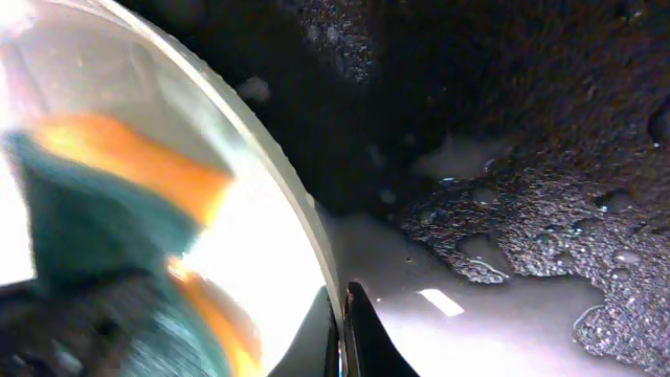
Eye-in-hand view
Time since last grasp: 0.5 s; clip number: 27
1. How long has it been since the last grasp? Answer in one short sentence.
It has been 0.5 s since the last grasp.
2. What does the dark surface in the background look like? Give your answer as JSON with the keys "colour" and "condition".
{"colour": "black", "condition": "wet, with bubbles"}
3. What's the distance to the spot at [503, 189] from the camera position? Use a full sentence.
As far as I can tell, the spot at [503, 189] is 7.8 cm from the camera.
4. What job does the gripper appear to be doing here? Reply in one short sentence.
It seems to be washing a dish.
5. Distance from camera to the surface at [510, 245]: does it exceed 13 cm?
no
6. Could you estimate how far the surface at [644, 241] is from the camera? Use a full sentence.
From the viewpoint of this photo, the surface at [644, 241] is 7.3 cm away.
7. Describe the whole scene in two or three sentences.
A pale, round-edged dish takes up the left side of the view, with a blurry dark green and orange shape in front of it. Behind it is a dark, shiny, wet surface with patches of bubbles and bright reflections. Dark pointed gripper tips show at the bottom, against the rim of the dish.
